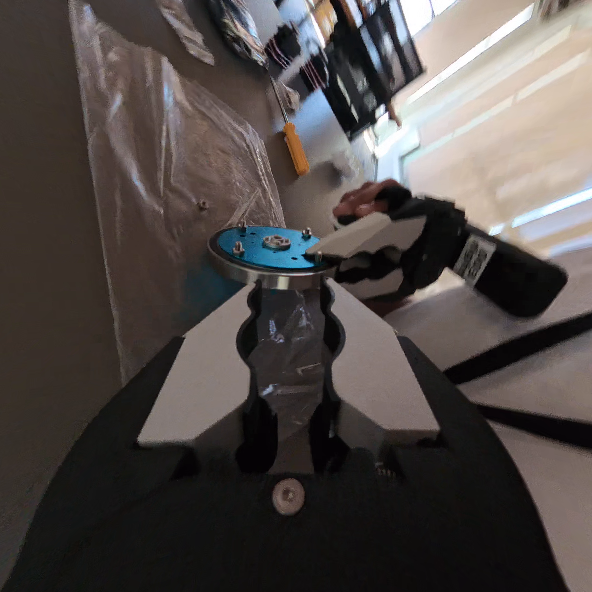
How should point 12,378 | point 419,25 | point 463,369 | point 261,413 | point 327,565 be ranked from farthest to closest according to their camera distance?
point 419,25
point 463,369
point 261,413
point 12,378
point 327,565

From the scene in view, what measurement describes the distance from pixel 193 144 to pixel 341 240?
14.7cm

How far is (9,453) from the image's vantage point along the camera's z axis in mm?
95

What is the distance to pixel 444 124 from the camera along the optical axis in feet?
14.01

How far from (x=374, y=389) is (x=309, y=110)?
1.759 feet

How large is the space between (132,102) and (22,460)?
21.4 centimetres

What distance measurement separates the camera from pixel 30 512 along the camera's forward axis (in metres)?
0.09

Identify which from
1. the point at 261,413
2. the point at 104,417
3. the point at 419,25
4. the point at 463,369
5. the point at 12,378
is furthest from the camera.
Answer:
the point at 419,25

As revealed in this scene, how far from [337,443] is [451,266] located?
194 mm

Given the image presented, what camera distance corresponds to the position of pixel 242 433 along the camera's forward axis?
0.231 ft

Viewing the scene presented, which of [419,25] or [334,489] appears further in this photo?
[419,25]

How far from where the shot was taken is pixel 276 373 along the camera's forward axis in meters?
0.21

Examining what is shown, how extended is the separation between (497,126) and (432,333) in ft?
13.69

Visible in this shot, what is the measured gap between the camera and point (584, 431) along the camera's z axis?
0.500ft

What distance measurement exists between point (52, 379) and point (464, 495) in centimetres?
14.6

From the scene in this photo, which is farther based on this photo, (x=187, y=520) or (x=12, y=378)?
(x=12, y=378)

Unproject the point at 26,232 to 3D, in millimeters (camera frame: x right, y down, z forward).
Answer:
(-119, -28, 121)

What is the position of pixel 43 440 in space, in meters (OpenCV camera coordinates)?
(-0.098, 0.056, 0.103)

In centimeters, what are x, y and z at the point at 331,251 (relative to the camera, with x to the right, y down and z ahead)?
(2.3, -2.9, 18.2)

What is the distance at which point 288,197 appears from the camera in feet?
1.06

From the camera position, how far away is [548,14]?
4168 mm

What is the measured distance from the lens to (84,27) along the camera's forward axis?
0.594ft

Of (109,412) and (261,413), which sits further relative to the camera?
(261,413)
